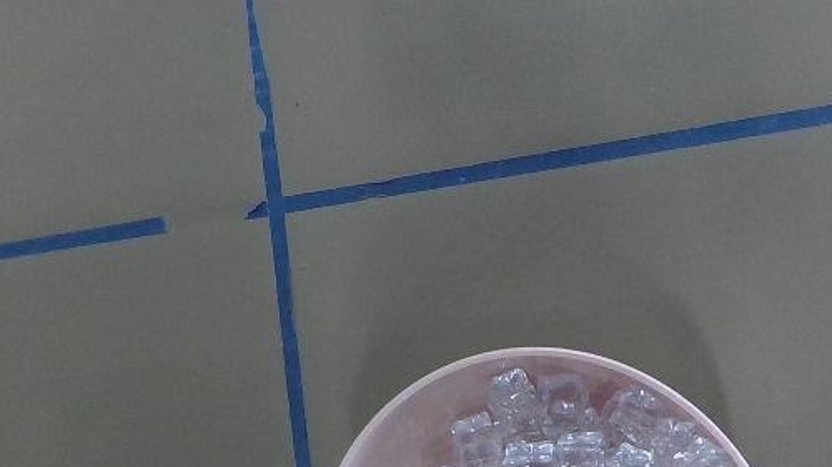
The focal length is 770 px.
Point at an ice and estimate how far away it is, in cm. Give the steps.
Pixel: (579, 451)
Endpoints: (558, 466), (603, 466)
Apparent size = 603 − 558 = 45 px
Real size ≈ 2.2 cm
Depth = focal length × real size / apparent size = 770 × 2.2 / 45 = 37.6 cm
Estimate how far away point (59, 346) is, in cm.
47.3
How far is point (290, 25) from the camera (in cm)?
46.1
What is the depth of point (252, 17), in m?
0.466
